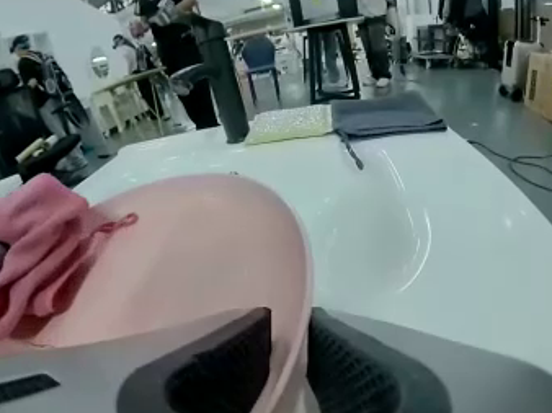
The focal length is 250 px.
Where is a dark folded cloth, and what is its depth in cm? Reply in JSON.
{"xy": [391, 113], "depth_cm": 32.8}
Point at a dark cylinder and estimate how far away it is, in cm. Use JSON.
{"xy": [226, 85], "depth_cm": 33.5}
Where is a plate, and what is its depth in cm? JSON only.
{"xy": [167, 291], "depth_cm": 15.9}
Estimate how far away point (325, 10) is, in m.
1.807
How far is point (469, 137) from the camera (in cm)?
132.4
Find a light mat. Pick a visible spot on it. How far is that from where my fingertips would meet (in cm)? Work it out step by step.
Where the fingertips would meet: at (273, 304), depth ≈ 10.7 cm
Light mat: at (291, 123), depth ≈ 36.4 cm
Forward = object depth - fingertip depth = 36.4 - 10.7 = 25.7 cm
Right of the fingertips ≈ 1.1 cm
Down from the fingertips ≈ -15.2 cm
Distance = √(forward² + right² + down²) = √(25.7² + 1.1² + (-15.2)²) = 29.9 cm
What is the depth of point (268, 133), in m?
0.358
